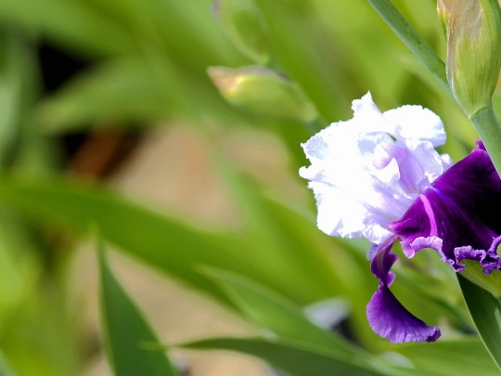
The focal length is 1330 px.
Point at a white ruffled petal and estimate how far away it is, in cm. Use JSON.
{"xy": [373, 167], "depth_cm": 56.3}
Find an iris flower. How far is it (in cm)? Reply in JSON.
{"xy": [412, 199], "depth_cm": 56.6}
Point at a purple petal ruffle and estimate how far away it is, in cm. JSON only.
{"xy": [455, 230], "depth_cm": 55.1}
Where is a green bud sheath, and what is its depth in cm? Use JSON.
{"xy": [473, 42], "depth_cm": 52.6}
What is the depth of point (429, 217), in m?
0.553
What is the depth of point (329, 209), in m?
0.571
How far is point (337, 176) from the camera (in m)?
0.570
